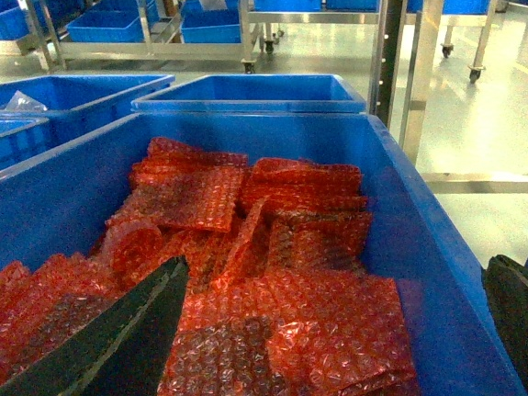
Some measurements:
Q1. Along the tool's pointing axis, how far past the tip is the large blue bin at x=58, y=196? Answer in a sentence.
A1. In the gripper's forward direction, the gap from the tips to the large blue bin at x=58, y=196 measures 21.6 cm.

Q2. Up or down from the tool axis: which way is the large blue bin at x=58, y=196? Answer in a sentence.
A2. In the tool frame, the vertical direction toward the large blue bin at x=58, y=196 is down.

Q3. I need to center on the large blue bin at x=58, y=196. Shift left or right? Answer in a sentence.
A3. Measured against the claw, the large blue bin at x=58, y=196 lies left.

